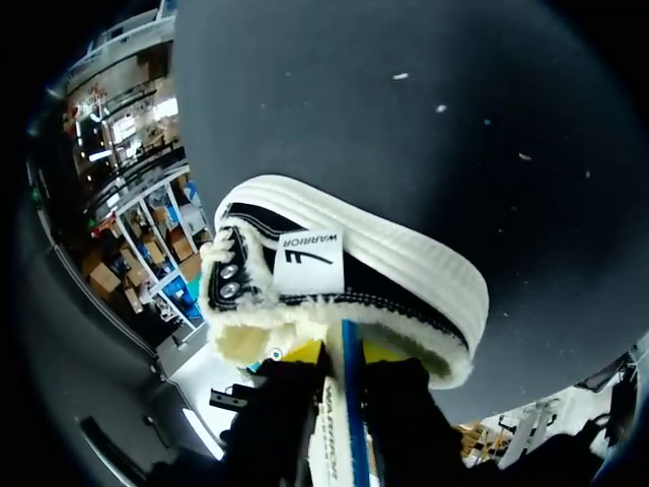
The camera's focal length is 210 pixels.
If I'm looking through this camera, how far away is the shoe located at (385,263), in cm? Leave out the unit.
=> 10.2
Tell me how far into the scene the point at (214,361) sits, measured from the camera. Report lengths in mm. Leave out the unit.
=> 2875
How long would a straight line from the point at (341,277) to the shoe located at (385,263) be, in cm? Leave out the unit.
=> 2.3
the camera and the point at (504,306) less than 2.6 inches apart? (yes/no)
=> no
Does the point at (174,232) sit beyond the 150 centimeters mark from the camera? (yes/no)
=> yes
